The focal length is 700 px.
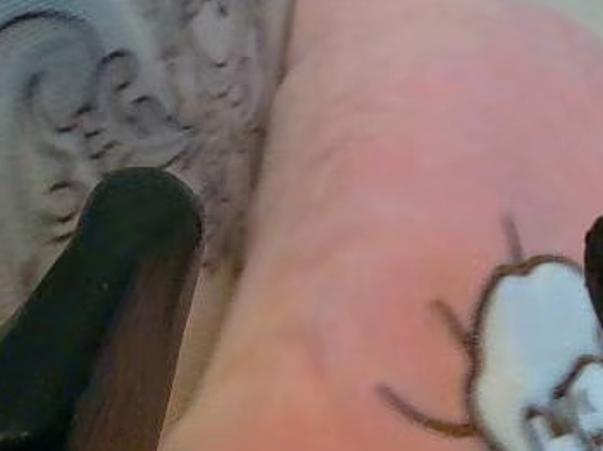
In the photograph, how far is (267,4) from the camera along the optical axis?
1.029 feet

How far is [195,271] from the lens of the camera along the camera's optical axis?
104 millimetres

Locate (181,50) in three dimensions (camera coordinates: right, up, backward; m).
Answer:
(-0.037, 0.054, -0.215)

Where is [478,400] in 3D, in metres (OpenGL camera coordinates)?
(0.041, -0.040, -0.163)

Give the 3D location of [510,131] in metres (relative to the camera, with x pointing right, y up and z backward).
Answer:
(0.071, 0.032, -0.232)

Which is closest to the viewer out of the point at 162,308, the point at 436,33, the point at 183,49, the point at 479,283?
the point at 162,308

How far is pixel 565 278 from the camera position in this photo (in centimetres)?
19.0

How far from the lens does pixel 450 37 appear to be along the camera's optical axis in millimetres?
289

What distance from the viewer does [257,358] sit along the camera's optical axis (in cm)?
17.1

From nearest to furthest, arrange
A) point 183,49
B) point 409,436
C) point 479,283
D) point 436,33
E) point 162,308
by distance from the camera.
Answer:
1. point 162,308
2. point 409,436
3. point 479,283
4. point 183,49
5. point 436,33

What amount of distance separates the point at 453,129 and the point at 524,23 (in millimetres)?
118

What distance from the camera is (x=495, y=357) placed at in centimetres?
17.0

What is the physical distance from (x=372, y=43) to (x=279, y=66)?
0.166 ft

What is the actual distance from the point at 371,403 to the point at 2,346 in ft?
0.351

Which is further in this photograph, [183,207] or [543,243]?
[543,243]

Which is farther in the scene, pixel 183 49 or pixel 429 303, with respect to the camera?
pixel 183 49

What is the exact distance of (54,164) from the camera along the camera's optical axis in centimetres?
15.0

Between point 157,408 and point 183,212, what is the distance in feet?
0.083

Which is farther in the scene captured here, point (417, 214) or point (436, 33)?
point (436, 33)

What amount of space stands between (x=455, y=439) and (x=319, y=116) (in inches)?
5.27

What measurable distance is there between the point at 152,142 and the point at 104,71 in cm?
2.8

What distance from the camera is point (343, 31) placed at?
1.034ft

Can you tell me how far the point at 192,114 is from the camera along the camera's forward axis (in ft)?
0.720
